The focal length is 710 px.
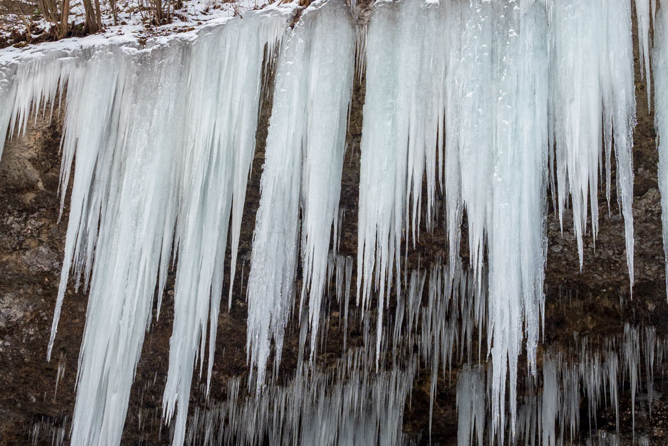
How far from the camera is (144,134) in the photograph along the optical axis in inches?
165

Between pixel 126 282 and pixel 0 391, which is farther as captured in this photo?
pixel 0 391

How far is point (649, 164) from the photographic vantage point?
150 inches

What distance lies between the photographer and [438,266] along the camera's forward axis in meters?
4.74

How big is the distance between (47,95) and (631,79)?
3.38 m

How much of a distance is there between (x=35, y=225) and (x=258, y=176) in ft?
5.13

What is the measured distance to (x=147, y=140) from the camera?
165 inches

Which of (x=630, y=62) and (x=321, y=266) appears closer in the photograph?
(x=630, y=62)

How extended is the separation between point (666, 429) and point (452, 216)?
343 cm

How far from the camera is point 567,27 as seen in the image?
320 centimetres

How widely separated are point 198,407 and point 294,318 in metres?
1.24

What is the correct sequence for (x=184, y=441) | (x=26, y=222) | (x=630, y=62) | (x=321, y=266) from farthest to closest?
(x=184, y=441), (x=26, y=222), (x=321, y=266), (x=630, y=62)

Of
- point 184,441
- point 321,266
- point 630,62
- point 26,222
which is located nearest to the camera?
point 630,62

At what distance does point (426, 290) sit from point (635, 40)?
7.61ft

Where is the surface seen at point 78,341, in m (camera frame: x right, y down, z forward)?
(-1.80, 0.82, 5.23)

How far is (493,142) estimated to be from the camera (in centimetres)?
334

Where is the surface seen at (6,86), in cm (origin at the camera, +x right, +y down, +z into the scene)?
(-205, -87, 456)

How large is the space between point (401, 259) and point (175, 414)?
2.23m

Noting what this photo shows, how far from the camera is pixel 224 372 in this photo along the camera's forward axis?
5444 millimetres

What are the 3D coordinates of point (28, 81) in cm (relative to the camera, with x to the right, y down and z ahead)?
(-189, -89, 449)

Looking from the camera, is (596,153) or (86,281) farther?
(86,281)

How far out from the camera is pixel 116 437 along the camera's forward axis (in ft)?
14.3

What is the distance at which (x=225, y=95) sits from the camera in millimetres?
3983
